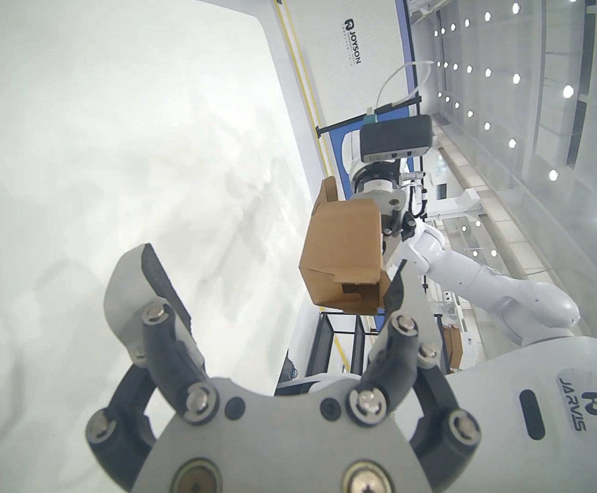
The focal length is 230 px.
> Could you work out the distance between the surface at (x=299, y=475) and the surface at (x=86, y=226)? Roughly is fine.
22 cm
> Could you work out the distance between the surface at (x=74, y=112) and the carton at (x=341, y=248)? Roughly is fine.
26 cm
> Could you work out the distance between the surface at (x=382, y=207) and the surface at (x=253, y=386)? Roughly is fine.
34 cm
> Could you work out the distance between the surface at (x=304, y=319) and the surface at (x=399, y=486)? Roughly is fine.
206 cm
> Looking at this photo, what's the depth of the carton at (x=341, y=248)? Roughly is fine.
23 cm
